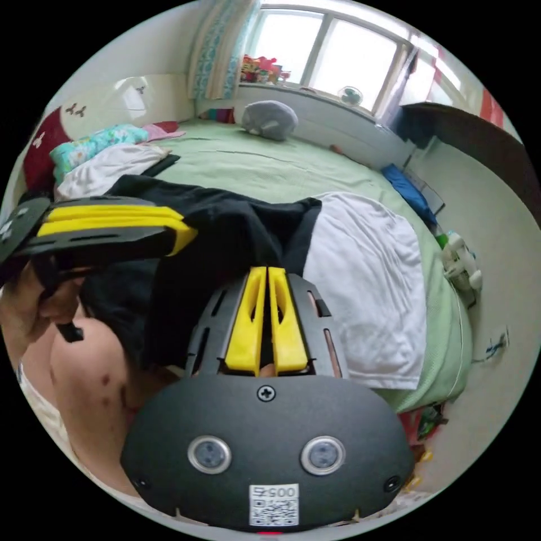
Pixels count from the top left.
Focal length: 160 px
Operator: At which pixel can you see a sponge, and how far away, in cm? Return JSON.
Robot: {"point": null, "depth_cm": null}
